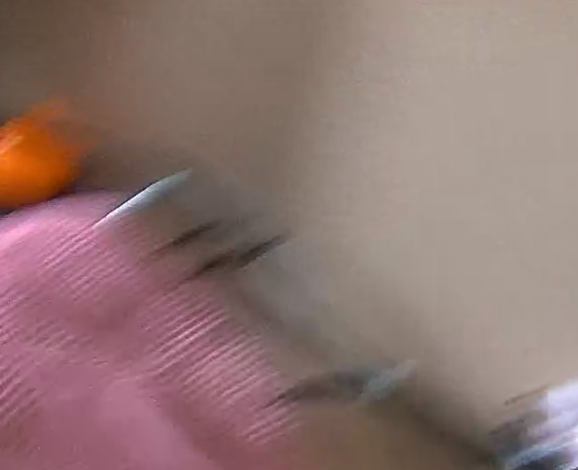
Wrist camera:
So how far away from us is the spot at pixel (455, 123) in this picture? Answer in a sentence. The depth of the spot at pixel (455, 123) is 0.330 metres.
How much distance lies between the spot at pixel (315, 281) and the spot at pixel (304, 330), point to point? Answer in a sentence. A string stretched from the spot at pixel (315, 281) to the spot at pixel (304, 330) would measure 0.048 metres.
Is the spot at pixel (315, 281) less than 0.52 metres from the camera? (yes/no) Yes
The spot at pixel (490, 253) is less than 0.2 metres from camera, true? (yes/no) No
